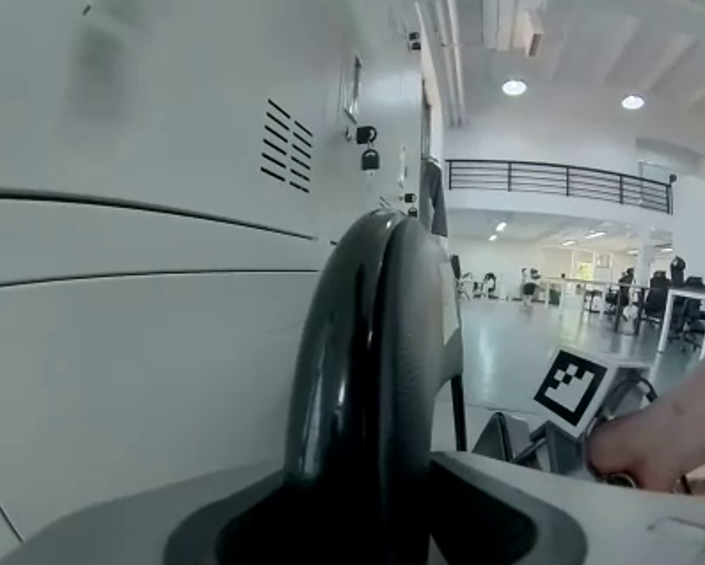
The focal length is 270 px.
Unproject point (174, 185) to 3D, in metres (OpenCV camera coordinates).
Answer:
(-0.090, -0.051, 0.124)

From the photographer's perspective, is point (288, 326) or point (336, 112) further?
point (336, 112)

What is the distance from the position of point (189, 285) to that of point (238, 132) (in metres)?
0.102

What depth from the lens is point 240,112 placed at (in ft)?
0.523

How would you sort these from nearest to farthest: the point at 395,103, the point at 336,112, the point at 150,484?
the point at 150,484 → the point at 336,112 → the point at 395,103

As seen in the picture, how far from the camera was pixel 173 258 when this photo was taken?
12.6 cm

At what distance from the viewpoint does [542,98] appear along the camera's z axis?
502.5 cm

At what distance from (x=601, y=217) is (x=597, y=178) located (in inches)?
37.53

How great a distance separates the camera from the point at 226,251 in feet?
0.524

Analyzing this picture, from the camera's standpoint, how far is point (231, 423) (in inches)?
6.24

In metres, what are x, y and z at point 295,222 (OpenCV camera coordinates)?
(-0.048, -0.051, 0.228)

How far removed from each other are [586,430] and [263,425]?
0.248m

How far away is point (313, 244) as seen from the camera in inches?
10.14

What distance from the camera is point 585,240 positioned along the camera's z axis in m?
5.254

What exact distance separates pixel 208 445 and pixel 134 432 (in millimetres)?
53

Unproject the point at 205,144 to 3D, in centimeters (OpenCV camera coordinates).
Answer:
(-8.3, -7.9, 13.8)

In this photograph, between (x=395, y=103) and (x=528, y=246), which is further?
(x=528, y=246)

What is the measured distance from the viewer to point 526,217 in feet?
19.570

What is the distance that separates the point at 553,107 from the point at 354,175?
25.569 feet

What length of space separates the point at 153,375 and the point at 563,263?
727.1 centimetres

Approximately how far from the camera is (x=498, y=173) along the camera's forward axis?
19.669 feet

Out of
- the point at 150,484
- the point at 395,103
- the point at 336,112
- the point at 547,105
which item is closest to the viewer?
the point at 150,484

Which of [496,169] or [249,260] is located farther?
[496,169]
